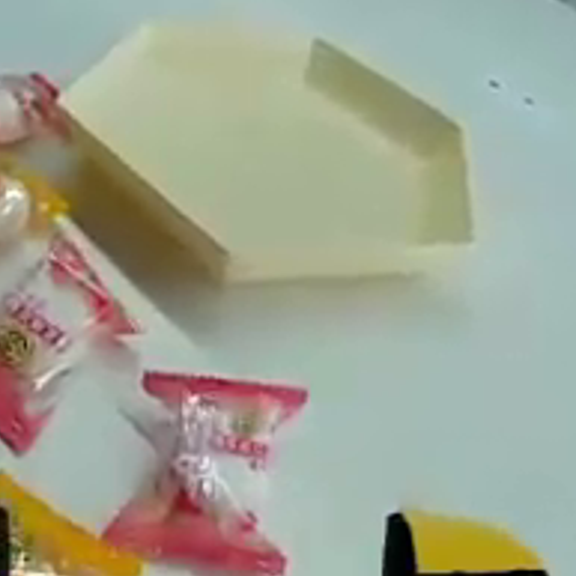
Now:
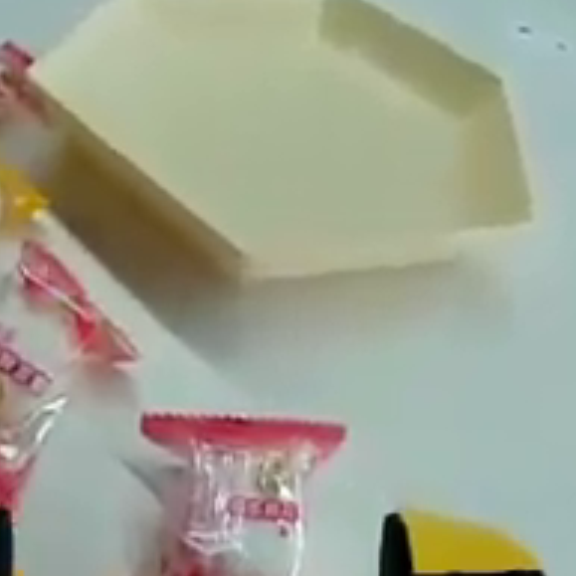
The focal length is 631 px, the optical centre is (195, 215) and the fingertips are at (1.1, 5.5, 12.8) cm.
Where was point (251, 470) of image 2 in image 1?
[229, 418]
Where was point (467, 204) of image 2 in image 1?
[421, 227]
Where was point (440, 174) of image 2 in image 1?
[400, 202]
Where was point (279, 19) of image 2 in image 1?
[269, 66]
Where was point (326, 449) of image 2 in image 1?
[291, 408]
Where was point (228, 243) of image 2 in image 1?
[219, 247]
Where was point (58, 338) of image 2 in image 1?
[79, 309]
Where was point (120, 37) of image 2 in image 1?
[136, 75]
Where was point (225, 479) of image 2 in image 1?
[208, 422]
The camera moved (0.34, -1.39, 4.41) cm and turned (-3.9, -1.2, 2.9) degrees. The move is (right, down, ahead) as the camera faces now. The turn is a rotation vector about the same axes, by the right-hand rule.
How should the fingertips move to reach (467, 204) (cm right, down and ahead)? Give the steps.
In image 1: (421, 227)
Lens distortion: too large to triangulate
Depth by eye ≈ 24.0 cm
Right of the camera ≈ 11.1 cm
Down from the camera ≈ -0.4 cm
Offset = (right, down, depth) − fingertips = (11.1, -0.4, 24.0) − (1.1, 5.5, 12.8) = (10.0, -5.9, 11.2) cm
Between the fingers? no
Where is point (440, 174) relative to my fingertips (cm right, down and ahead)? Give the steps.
In image 1: (400, 202)
Lens distortion: too large to triangulate
Depth by eye ≈ 25.8 cm
Right of the camera ≈ 10.6 cm
Down from the camera ≈ -1.8 cm
Offset = (right, down, depth) − fingertips = (10.6, -1.8, 25.8) − (1.1, 5.5, 12.8) = (9.5, -7.3, 13.0) cm
Between the fingers? no
